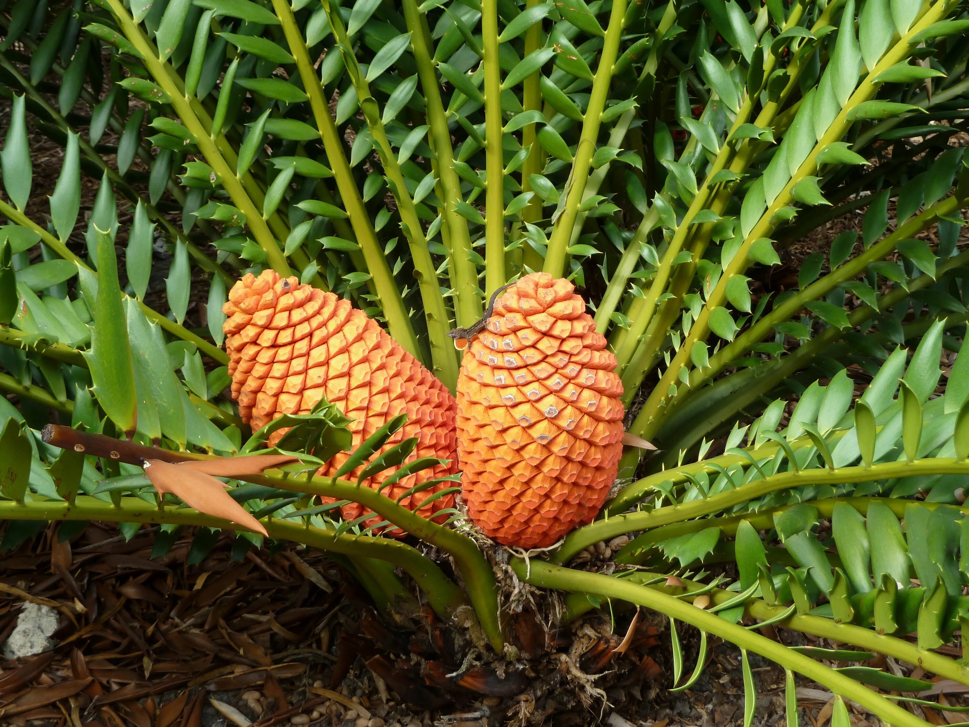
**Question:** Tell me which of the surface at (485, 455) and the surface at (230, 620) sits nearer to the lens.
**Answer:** surface at (485, 455)

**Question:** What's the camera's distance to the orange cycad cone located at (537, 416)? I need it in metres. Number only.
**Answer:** 1.43

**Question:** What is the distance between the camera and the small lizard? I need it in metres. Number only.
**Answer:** 1.48

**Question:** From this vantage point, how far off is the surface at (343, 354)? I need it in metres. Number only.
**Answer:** 1.48

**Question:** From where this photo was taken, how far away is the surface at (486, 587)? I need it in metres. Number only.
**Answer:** 1.54

